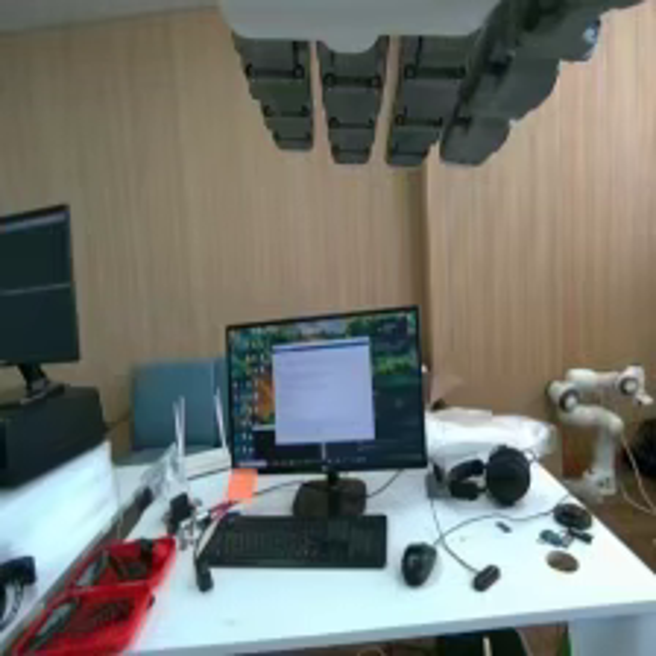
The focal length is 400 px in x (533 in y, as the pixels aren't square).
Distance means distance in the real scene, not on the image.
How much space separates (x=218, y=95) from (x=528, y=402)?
2.65 metres

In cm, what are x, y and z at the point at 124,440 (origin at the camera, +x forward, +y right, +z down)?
(263.5, -137.2, 56.8)

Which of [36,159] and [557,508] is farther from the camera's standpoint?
[36,159]

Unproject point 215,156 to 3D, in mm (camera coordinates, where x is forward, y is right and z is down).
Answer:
(2812, -822, -901)

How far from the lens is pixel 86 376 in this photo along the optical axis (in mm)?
2931

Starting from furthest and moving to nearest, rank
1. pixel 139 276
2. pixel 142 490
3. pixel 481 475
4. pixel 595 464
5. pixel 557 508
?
pixel 139 276 → pixel 595 464 → pixel 142 490 → pixel 481 475 → pixel 557 508

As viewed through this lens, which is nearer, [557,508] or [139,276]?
[557,508]

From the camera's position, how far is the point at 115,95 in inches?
110.40

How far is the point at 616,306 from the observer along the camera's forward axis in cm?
272.4

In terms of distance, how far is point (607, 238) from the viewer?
8.843 feet

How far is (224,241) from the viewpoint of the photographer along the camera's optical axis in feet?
9.35

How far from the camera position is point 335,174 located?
279.3 centimetres

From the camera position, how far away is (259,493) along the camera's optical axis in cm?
121.0

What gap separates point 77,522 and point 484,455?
3.868ft

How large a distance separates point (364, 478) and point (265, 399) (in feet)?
1.17

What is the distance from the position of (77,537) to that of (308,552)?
27.34 inches

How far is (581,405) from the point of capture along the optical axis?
2.54 metres

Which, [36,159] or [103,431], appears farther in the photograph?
[36,159]

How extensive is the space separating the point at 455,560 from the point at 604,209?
258.7 cm

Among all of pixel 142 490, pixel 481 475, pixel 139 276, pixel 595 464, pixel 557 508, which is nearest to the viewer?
pixel 557 508

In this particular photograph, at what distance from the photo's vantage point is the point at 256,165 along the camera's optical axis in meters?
2.81

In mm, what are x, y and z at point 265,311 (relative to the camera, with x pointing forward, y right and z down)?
(2876, -480, -80)

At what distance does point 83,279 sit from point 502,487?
2973 millimetres
